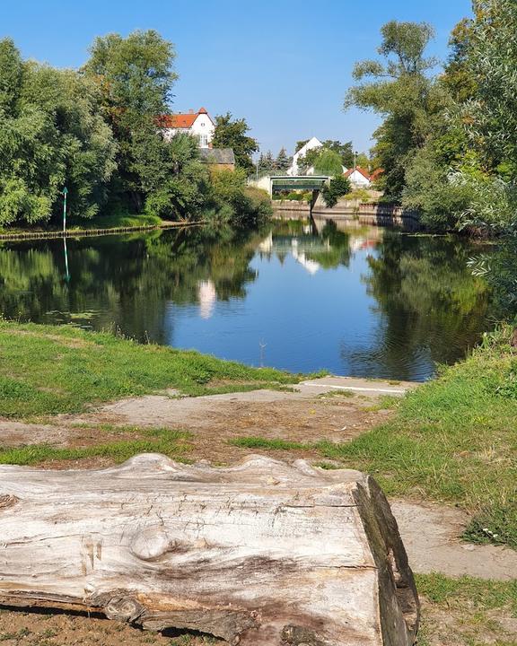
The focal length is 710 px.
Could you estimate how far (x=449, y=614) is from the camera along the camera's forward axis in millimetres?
4926

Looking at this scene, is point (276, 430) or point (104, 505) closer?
point (104, 505)

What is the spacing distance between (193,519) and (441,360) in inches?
726

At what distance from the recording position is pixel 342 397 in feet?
46.5

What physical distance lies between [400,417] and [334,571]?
6.55 meters

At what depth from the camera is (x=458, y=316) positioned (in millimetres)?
29078

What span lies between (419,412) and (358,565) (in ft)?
21.8

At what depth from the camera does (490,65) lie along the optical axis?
40.1 ft

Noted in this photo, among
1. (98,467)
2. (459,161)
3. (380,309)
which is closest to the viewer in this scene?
(98,467)

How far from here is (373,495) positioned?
4758mm

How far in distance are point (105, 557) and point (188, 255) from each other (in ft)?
157

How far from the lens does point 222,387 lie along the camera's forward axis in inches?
631

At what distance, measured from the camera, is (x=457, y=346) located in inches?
934

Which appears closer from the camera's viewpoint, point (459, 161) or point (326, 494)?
point (326, 494)

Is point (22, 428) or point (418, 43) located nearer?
point (22, 428)

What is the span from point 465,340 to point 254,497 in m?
21.2

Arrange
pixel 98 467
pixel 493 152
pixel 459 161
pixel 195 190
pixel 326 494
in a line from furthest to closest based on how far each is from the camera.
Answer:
pixel 195 190, pixel 459 161, pixel 493 152, pixel 98 467, pixel 326 494

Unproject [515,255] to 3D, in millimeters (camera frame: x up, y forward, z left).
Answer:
(1306, 13727, -4958)

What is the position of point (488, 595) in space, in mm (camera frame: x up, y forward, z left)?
(-1964, 5133, -1660)

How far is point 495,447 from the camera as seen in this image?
27.1 feet

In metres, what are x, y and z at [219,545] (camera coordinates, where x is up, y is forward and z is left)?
(-1.39, 4.45, 0.24)

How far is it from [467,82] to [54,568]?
211 feet

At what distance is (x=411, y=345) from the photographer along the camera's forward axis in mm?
23969
